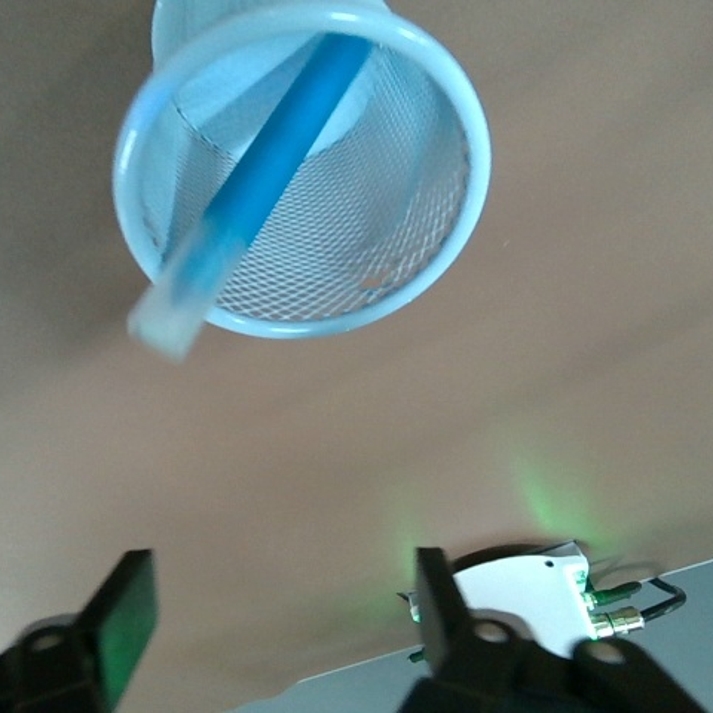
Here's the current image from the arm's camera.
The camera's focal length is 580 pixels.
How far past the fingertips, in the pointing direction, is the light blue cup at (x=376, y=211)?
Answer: approx. 41 millimeters
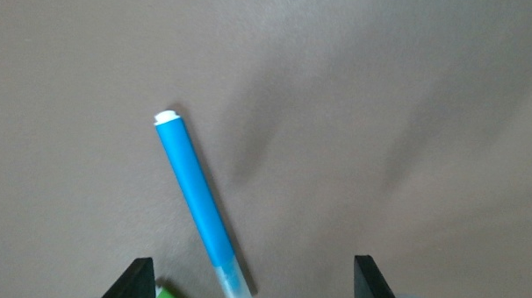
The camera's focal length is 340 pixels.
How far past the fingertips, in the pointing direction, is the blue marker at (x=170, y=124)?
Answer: approx. 35 millimeters
